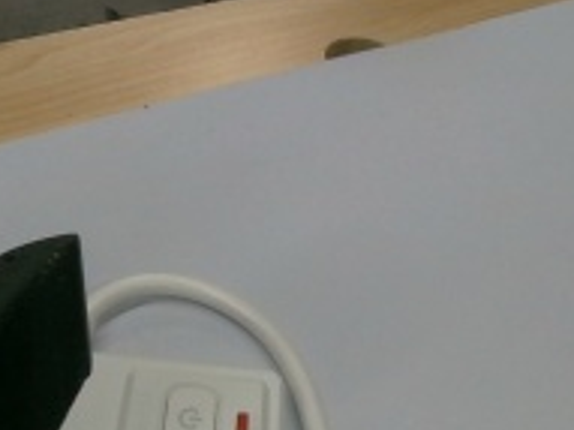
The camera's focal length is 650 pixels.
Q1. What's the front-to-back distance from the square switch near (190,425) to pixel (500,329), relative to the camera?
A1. 0.073 meters

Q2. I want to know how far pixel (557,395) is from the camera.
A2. 0.224 meters

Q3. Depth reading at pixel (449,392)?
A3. 0.218 meters

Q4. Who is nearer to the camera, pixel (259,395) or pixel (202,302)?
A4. pixel (259,395)

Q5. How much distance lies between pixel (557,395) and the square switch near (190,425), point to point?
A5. 0.131 meters

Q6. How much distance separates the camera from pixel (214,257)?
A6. 0.240 meters

